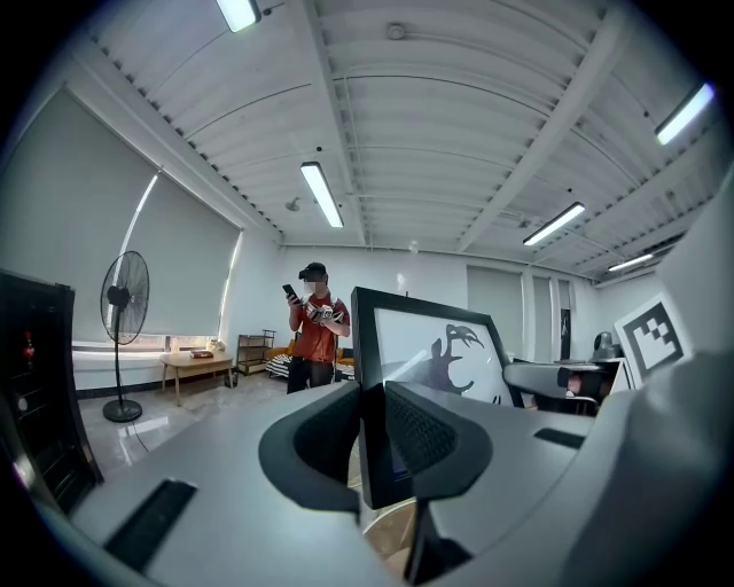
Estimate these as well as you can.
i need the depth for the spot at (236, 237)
roughly 259.0 centimetres

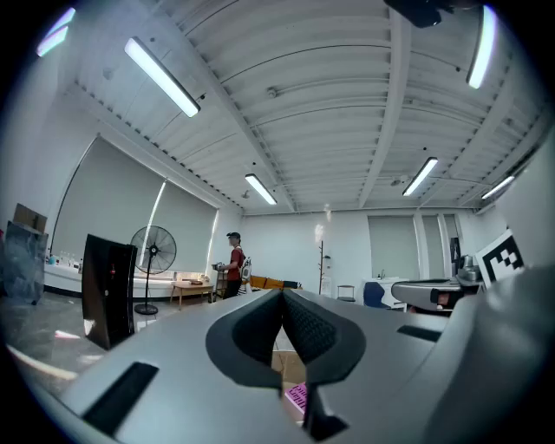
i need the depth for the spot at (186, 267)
roughly 276.0 centimetres

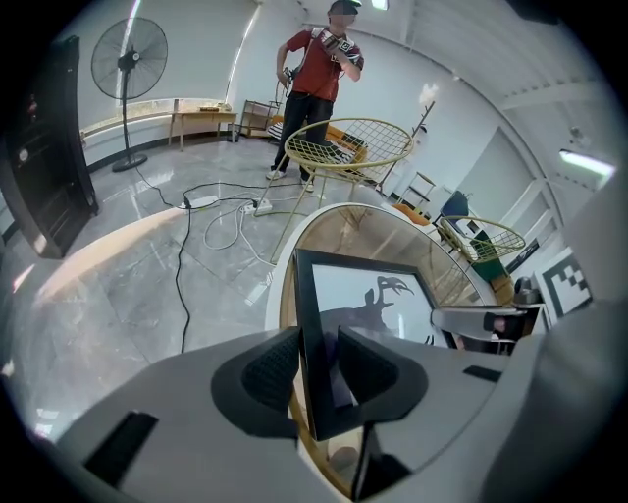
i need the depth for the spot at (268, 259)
roughly 68.7 centimetres

